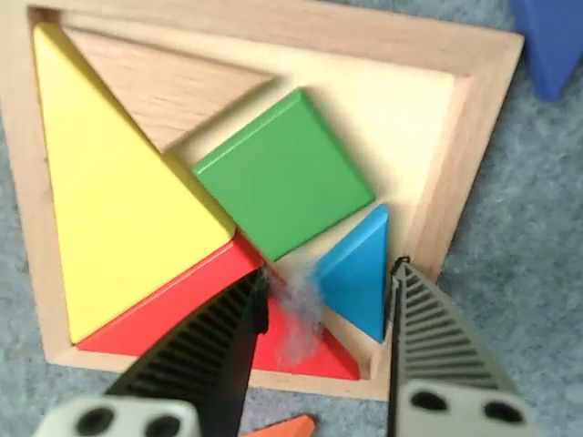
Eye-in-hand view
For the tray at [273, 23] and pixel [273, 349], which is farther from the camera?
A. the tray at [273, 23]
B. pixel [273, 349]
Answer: B.
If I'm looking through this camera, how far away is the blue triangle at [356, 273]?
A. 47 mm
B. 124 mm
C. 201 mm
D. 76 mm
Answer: B.
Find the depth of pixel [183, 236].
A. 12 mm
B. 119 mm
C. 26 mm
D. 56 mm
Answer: B.
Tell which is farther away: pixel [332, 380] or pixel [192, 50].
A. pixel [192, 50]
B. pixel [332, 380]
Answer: B.
